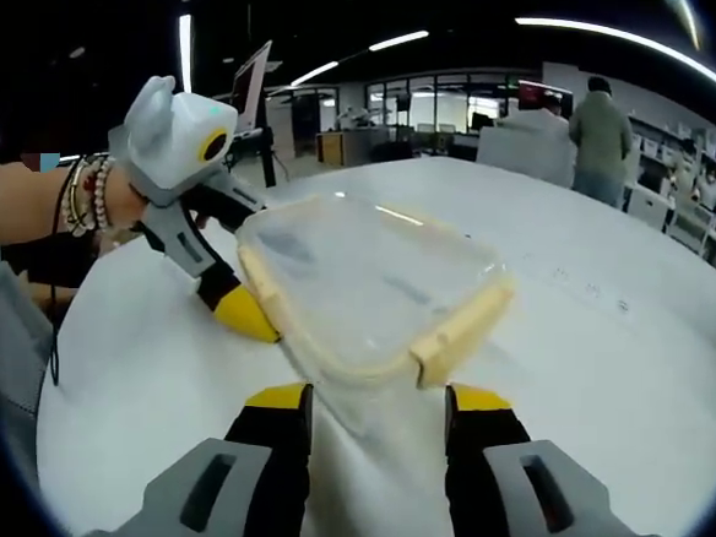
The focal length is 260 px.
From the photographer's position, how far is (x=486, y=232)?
12.03 inches

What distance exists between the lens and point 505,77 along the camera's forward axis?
3.614 metres

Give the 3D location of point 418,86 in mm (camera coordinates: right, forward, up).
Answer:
(1281, 4645, 4084)

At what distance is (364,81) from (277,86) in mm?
2150

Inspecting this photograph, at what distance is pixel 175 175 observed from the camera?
123mm

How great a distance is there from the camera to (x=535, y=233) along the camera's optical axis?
0.299m

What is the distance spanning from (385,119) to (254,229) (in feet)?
18.647

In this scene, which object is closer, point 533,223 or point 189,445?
point 189,445

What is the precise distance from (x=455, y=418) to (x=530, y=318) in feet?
0.462

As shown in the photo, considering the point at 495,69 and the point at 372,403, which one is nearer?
the point at 372,403

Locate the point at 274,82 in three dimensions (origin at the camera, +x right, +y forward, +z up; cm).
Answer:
(-213.5, 493.3, 454.5)

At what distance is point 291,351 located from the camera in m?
0.166

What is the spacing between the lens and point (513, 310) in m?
0.180

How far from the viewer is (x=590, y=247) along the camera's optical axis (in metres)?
0.261

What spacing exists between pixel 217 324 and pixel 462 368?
0.190 meters

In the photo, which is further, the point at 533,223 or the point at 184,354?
the point at 533,223

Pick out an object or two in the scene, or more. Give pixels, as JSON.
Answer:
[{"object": "container", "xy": [363, 287]}]

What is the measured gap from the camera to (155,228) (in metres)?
0.140
